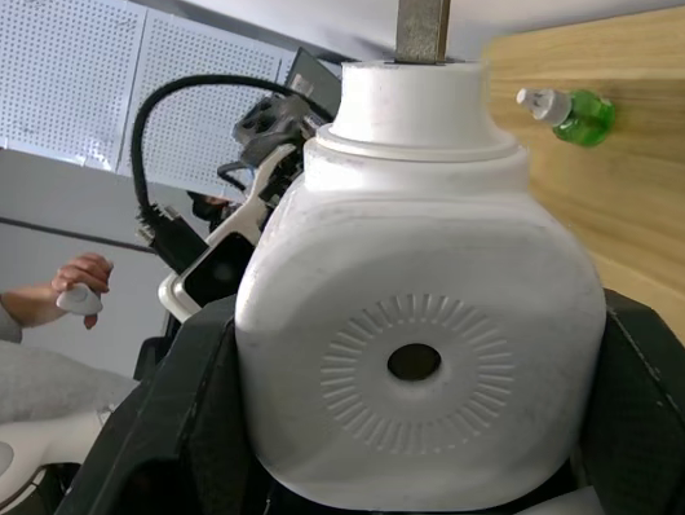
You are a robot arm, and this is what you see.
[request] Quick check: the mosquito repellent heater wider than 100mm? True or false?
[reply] false
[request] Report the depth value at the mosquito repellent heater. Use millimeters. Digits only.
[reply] 79
